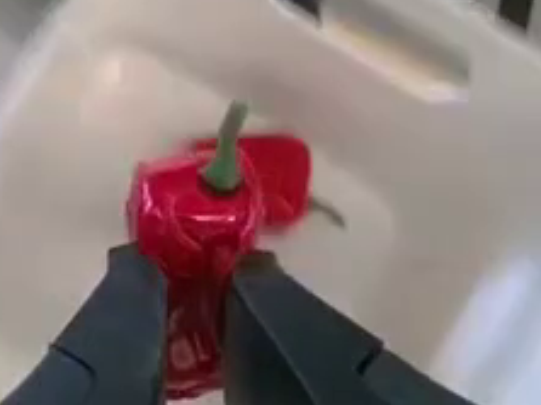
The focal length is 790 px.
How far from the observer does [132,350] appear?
0.240 feet

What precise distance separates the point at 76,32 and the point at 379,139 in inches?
3.43

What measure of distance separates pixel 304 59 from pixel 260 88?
0.053 ft

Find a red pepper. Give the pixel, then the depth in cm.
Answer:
[197,209], 12.1 cm

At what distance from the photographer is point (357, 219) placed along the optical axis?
0.764ft

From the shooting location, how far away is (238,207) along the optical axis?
12.3 centimetres

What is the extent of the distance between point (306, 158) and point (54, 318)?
80 millimetres

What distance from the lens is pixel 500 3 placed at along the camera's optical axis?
61.58 inches

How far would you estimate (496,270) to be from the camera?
8.59 inches

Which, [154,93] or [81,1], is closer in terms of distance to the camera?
[81,1]

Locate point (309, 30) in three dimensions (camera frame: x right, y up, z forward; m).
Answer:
(0.009, 0.043, 0.198)

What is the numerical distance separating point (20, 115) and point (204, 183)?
101 mm

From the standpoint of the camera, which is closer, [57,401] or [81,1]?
[57,401]

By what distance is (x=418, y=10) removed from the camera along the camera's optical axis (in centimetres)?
19.0

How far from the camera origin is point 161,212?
12.0 centimetres

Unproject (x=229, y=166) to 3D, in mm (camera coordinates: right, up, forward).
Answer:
(-7, 6, 127)

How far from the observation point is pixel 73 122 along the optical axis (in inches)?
8.50

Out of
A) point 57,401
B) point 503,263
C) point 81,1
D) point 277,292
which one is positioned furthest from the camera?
point 503,263
